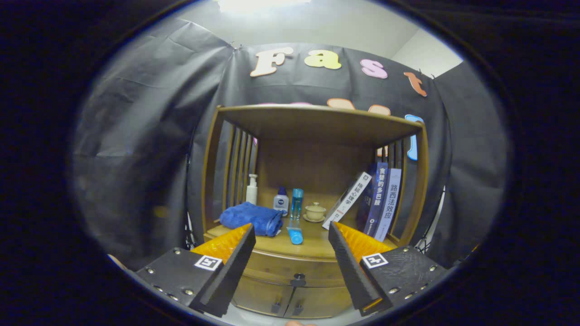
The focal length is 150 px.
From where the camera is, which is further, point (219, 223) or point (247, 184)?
point (247, 184)

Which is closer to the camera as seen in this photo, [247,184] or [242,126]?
[242,126]

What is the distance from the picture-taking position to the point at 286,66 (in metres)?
0.709

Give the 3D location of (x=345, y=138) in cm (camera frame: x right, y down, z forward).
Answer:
(19.2, -12.9, 51.6)

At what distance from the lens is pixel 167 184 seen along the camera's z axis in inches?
20.68

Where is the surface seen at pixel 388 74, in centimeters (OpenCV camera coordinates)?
(62.1, -70.4, 61.2)

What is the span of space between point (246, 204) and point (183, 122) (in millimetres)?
579

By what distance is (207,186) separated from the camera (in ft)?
1.076

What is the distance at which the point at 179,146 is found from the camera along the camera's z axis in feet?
1.900

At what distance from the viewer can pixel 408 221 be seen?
0.904 ft

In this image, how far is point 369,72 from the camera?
631mm

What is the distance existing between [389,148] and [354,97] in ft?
1.300

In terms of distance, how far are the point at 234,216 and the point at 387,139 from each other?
1.862ft

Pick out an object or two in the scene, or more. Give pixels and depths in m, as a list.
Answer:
- shelf (317, 122): 0.396 m
- lidded cup (315, 212): 0.508 m
- countertop (312, 244): 0.348 m
- blue tube (295, 235): 0.353 m
- folded blue towel (252, 218): 0.377 m
- small dark knob (298, 275): 0.274 m

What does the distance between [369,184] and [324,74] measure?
728 millimetres

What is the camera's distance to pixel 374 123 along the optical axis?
0.332 metres

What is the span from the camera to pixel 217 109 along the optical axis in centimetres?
34.5

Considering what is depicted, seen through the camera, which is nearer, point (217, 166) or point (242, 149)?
point (242, 149)
